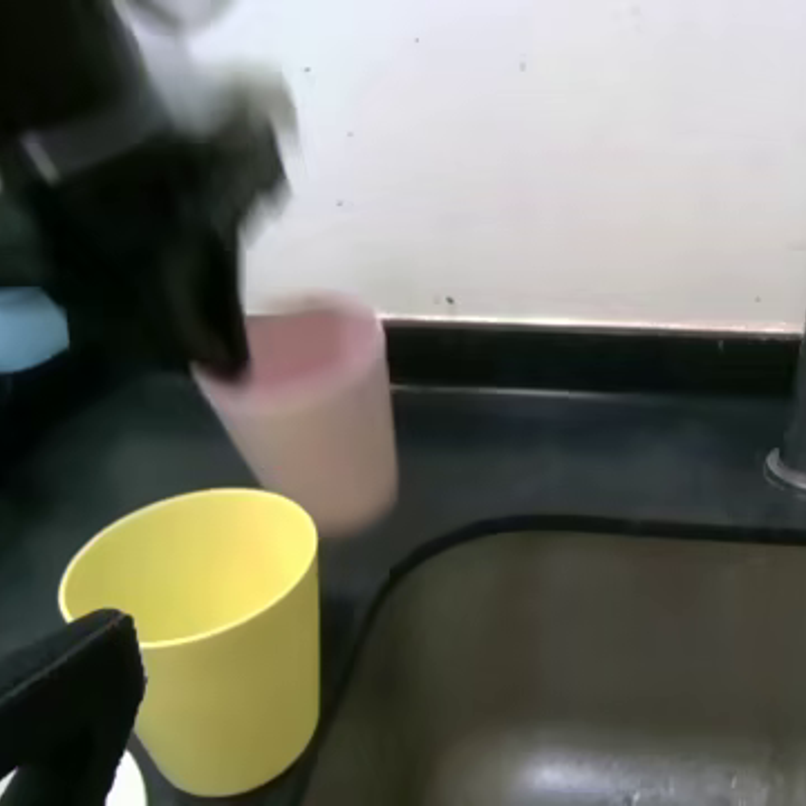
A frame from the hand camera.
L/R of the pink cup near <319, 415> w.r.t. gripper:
left
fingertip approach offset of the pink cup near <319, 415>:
19.4 cm
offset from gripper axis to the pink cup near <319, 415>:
left: 7.6 cm; down: 6.8 cm
